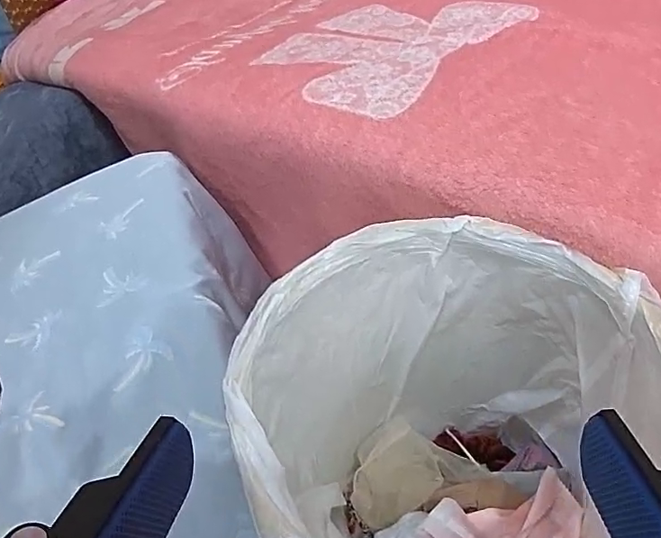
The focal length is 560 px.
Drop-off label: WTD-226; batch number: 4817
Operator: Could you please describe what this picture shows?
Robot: A gripper with two dark blue fingers is held over a white-lined bin with some rubbish in it, next to a pink blanket with a pale bow design and a light blue fabric with a palm tree pattern.
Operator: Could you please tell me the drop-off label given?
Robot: WTD-226
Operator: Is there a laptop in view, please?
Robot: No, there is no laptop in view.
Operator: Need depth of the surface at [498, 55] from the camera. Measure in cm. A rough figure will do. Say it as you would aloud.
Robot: forty-six centimetres
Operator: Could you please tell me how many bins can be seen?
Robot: There is one bin.
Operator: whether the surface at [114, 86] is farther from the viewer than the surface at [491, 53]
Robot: yes
